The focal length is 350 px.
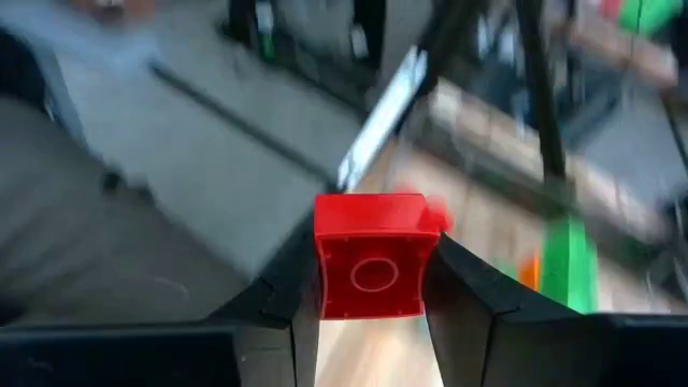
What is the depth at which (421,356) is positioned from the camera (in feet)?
0.89

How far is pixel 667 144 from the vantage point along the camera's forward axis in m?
2.61

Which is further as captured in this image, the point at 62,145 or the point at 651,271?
the point at 62,145

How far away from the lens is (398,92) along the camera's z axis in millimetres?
361

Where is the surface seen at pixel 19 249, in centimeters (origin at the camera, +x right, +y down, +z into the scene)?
(-37.4, 7.0, 40.2)

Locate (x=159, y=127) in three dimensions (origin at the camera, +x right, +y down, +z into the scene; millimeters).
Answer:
(-737, -253, 1406)

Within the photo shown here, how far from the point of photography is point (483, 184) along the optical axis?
419mm

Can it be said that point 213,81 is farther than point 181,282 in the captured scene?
Yes

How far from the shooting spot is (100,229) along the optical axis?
0.45 m

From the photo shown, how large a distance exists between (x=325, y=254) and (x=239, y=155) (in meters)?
1.41

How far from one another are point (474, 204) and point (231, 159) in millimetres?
1174

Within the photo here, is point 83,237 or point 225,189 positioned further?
point 225,189

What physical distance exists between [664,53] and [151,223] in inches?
61.16

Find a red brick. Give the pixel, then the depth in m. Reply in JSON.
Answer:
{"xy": [372, 256], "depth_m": 0.087}

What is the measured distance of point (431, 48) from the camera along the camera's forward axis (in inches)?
13.84

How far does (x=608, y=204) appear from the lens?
475mm

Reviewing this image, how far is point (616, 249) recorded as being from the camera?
0.40 m

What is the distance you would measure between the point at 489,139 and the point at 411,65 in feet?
0.66
